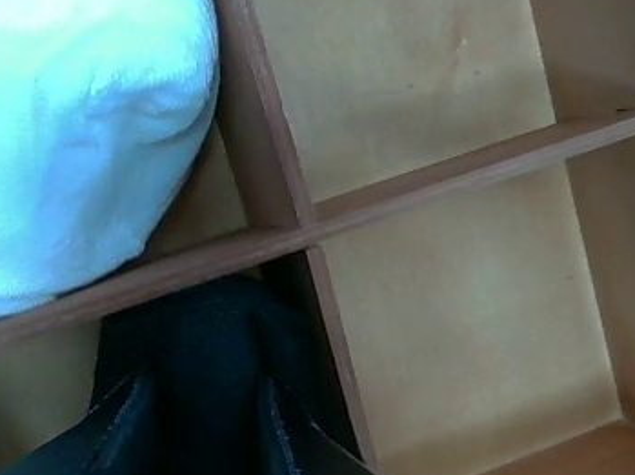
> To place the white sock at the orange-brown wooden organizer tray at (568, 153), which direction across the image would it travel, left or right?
Right
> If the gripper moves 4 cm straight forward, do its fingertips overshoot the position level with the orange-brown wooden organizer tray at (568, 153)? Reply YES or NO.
YES
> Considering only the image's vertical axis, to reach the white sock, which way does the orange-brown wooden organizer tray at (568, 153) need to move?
Up
